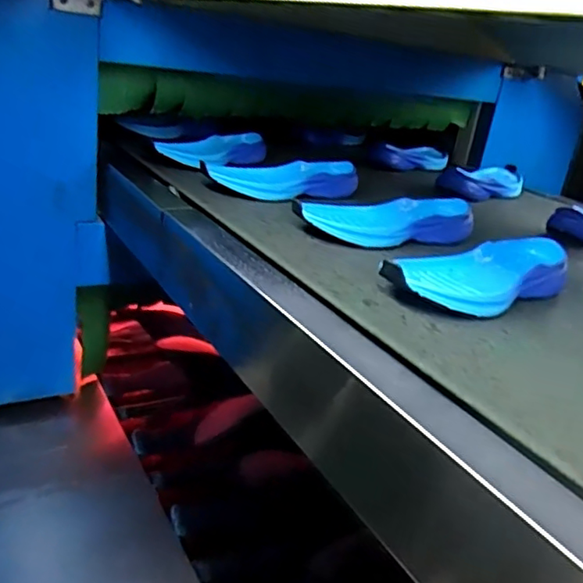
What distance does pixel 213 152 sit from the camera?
0.933m

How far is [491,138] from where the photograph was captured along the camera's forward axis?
48.56 inches

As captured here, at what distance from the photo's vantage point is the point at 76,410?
957 millimetres

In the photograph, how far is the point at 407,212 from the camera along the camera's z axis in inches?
28.38

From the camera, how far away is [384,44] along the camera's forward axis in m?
1.092

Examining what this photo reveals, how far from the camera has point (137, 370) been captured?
3.816ft

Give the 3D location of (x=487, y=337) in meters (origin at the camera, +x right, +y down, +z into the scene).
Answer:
(0.161, 0.038, 0.491)

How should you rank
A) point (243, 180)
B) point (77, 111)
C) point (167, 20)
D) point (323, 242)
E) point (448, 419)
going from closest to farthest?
1. point (448, 419)
2. point (323, 242)
3. point (243, 180)
4. point (167, 20)
5. point (77, 111)

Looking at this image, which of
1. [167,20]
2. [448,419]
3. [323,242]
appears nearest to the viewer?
[448,419]

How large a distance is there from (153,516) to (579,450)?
0.585m

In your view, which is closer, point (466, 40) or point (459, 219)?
point (459, 219)

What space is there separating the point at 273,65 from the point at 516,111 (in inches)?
20.50

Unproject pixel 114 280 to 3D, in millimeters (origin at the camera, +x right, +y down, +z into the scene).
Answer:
(-273, -16, 918)

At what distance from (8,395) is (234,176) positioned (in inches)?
23.24

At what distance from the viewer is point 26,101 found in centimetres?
111.9

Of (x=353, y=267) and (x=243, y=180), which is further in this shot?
(x=243, y=180)

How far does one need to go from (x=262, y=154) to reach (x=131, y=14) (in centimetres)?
28.4

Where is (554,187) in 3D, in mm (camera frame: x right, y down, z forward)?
(602, -237, 1362)

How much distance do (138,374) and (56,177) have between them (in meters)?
0.444

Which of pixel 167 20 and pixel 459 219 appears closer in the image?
pixel 459 219

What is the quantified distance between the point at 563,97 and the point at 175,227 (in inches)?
36.96

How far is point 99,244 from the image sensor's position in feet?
2.900

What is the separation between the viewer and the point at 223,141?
971mm
